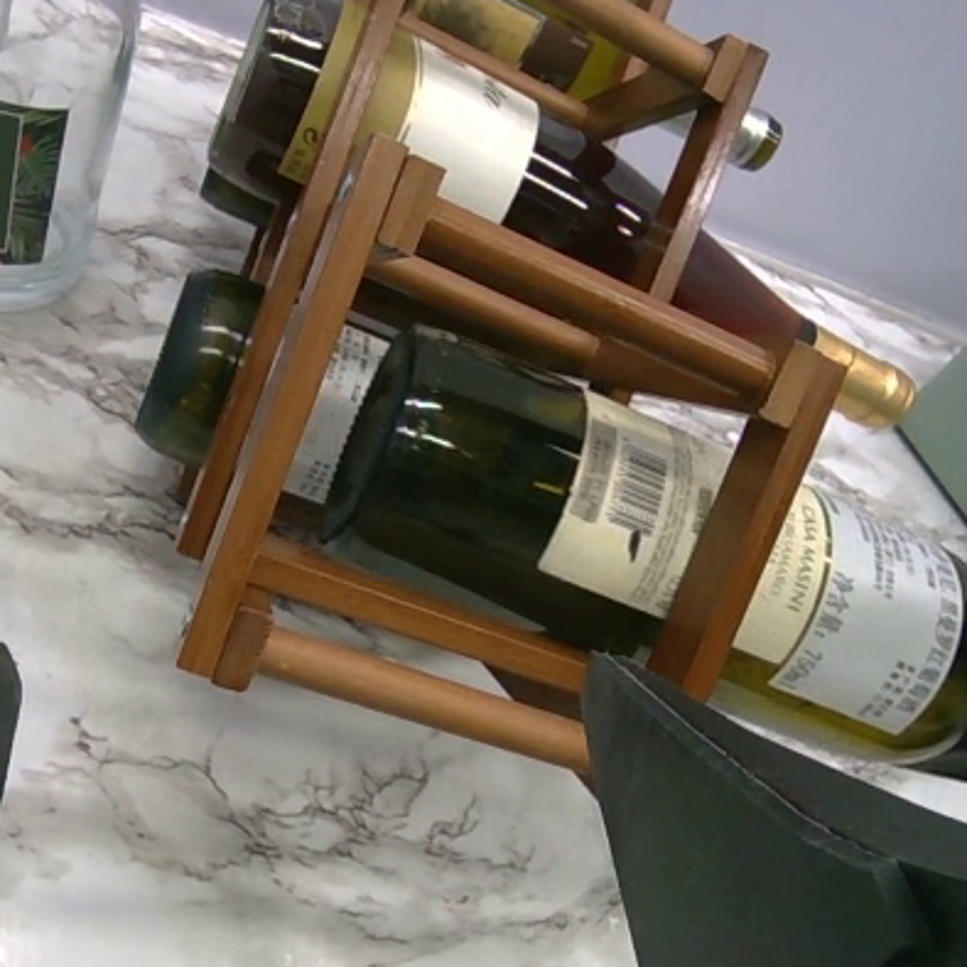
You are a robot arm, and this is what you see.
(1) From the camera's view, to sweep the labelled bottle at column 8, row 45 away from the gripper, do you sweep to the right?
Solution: no
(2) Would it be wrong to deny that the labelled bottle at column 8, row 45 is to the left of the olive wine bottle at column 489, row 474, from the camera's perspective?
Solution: yes
